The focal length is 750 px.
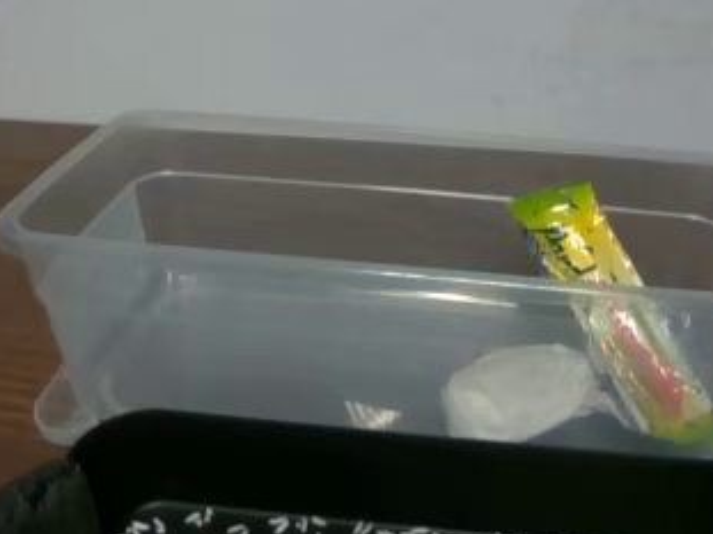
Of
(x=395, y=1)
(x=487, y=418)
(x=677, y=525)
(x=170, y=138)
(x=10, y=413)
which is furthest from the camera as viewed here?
(x=395, y=1)

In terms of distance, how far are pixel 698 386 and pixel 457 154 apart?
0.533 ft

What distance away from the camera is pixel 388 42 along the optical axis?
575mm

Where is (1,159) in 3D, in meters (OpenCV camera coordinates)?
(-0.273, -0.084, 0.596)

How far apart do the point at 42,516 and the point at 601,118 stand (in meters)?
0.56

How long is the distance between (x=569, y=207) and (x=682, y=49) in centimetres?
28.5

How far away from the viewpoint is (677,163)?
35.0 centimetres

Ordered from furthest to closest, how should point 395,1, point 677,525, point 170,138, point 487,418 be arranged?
point 395,1
point 170,138
point 487,418
point 677,525

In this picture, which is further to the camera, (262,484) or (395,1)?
(395,1)

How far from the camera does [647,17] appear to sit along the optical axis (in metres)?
0.53

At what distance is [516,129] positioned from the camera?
594 millimetres

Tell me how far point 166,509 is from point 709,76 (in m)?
0.49

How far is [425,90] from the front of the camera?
0.59 metres

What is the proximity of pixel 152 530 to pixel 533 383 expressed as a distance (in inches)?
6.15

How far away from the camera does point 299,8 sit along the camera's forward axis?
1.878 ft

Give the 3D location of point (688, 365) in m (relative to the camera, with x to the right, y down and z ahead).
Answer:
(0.125, 0.037, 0.272)

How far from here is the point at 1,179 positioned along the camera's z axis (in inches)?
22.25

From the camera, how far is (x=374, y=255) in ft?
1.35

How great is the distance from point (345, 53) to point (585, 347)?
37.8 centimetres

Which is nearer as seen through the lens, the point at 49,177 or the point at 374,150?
the point at 49,177

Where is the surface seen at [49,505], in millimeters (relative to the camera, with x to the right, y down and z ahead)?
(-36, 28, 92)

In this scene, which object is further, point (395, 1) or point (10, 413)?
point (395, 1)

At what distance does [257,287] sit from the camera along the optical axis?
0.939ft
